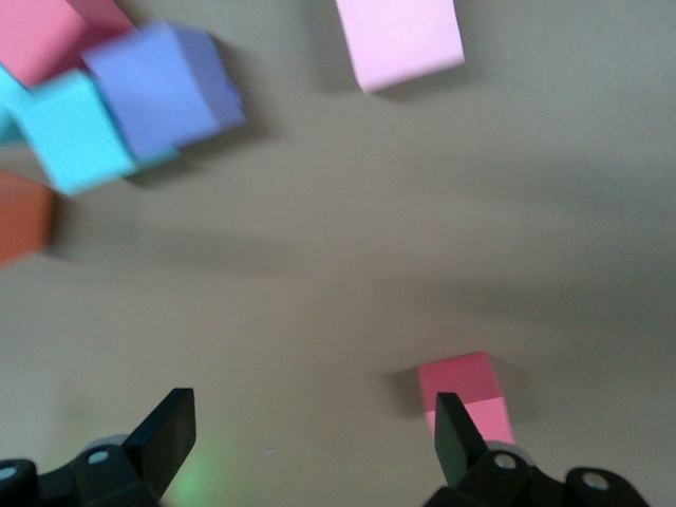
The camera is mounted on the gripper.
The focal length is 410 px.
Q1. Which of the pink block at (399, 39) or the bluish-purple block at (170, 94) does not have the other one to its right, from the camera's view?
A1. The pink block

Q2. If the pinkish-red block at (468, 375) and the bluish-purple block at (170, 94) traded places, would the bluish-purple block at (170, 94) then be on the right or left of the pinkish-red block at (468, 375) in the photo?
A2. Right

Q3. With a left-right mirroring error, which side of the gripper would the pink block at (399, 39) show up on in the camera image, left or right?
A3. Left

Q4. Rebuilding this photo as paper cutout layers, should the pinkish-red block at (468, 375) be placed behind the pink block at (399, 39)?
A4. Yes

